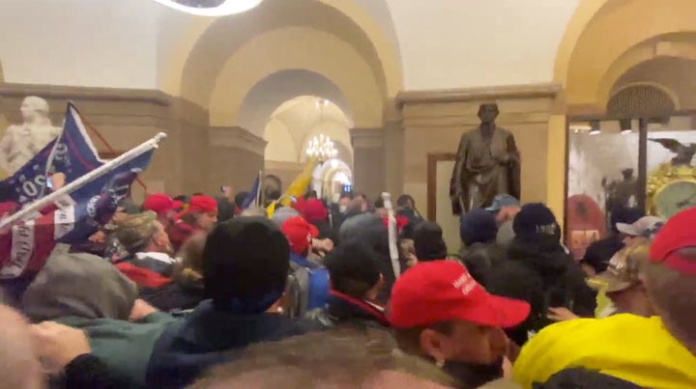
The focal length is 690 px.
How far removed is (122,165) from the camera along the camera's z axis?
9.62 ft

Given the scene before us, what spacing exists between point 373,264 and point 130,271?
3.48ft

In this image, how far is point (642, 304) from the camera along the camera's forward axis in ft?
7.13

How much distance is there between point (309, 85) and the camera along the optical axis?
47.1ft

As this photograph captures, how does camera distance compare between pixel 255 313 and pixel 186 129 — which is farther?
pixel 186 129

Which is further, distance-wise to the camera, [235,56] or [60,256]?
[235,56]

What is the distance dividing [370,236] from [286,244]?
1.67m

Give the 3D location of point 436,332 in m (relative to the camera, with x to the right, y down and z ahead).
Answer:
(0.24, 0.37, 1.82)

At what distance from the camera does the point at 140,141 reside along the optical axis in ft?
34.6

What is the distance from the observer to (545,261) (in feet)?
9.52

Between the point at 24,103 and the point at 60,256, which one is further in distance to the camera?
the point at 24,103

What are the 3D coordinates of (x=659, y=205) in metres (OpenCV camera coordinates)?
(3.53, 0.12, 7.77)

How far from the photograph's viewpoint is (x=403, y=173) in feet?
33.0

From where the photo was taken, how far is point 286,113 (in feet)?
81.7

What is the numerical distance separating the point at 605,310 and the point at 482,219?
4.69ft

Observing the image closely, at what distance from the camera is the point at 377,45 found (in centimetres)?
1057

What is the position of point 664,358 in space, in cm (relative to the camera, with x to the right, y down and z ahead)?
(63, 33, 137)

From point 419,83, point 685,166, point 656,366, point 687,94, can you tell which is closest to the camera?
point 656,366

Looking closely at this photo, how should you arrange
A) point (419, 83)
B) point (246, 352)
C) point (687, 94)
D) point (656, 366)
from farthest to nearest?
point (687, 94) → point (419, 83) → point (656, 366) → point (246, 352)

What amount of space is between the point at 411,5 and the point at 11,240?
27.0 feet

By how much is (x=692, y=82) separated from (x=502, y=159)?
18.9 feet

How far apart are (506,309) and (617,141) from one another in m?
6.85

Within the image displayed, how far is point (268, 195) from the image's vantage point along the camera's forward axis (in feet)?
33.6
